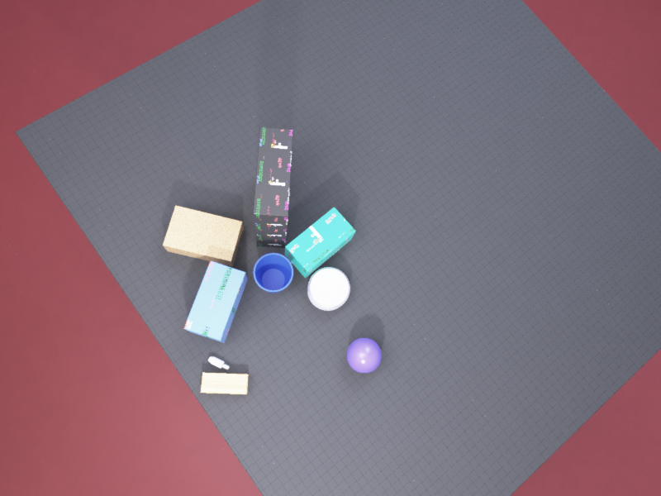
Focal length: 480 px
Q: The ball near (363, 355) from the spot at (461, 107), distance, in inches?
A: It's about 25.0 in.
Q: Depth of the block near (225, 383) from the viewer, in inches?
A: 35.8 in from the camera.
Q: How much further from the camera does the spot at (34, 78) appear to be than the box near (319, 242), in inches?
A: Estimated 39.6 in.
Q: Give the range difference of the spot at (461, 107) relative to the ball near (363, 355). I need it in inches.
A: by 9.4 in
Q: How far does the box near (319, 242) sit from the block near (225, 383), in inches?
A: About 12.6 in, straight-line.
